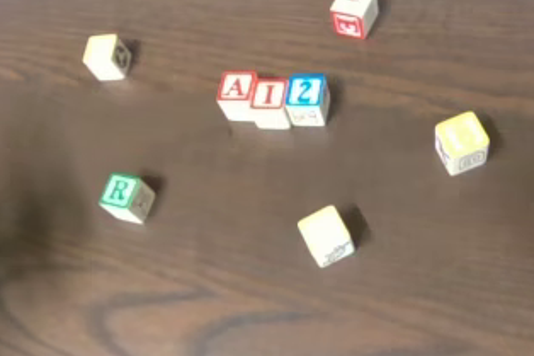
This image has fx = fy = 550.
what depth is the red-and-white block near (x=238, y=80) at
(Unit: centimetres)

46.8 centimetres, roughly.

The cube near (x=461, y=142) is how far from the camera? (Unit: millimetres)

That's 396 millimetres.

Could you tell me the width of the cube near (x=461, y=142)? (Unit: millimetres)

35 millimetres wide.

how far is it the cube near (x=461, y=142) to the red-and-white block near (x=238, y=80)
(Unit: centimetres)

That's roughly 19.1 centimetres.

